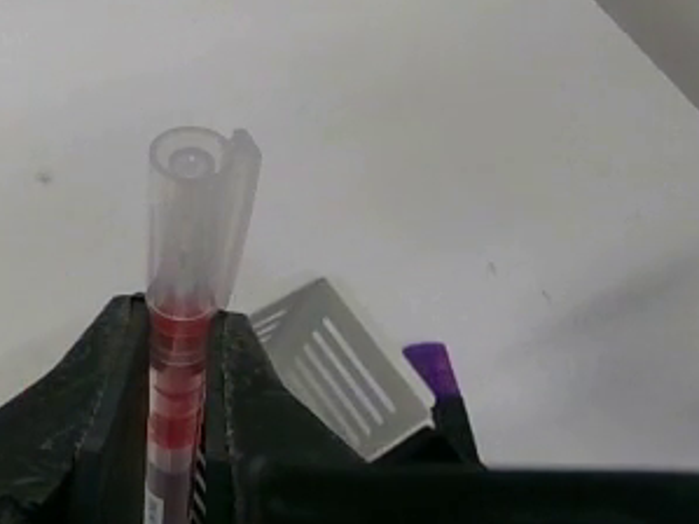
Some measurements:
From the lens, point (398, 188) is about 60 centimeters away.
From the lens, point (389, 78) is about 66 centimeters away.
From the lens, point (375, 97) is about 64 centimeters away.
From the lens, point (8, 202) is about 48 centimeters away.
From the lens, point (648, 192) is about 70 centimeters away.
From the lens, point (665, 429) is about 57 centimeters away.
